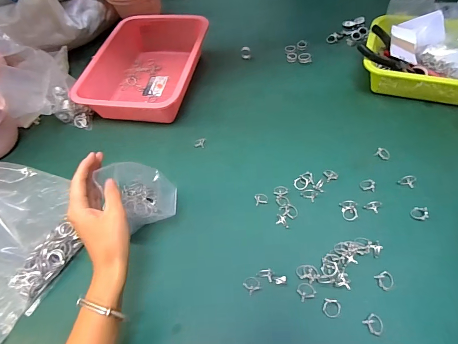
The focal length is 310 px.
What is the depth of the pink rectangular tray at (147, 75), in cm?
67.5
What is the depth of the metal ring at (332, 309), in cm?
38.7
